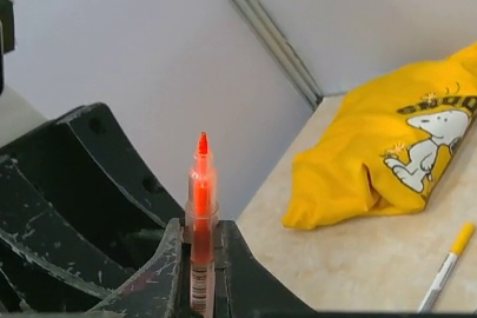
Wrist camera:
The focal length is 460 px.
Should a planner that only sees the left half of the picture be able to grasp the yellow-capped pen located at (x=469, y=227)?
No.
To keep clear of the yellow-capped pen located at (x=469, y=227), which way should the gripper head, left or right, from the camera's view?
Left.
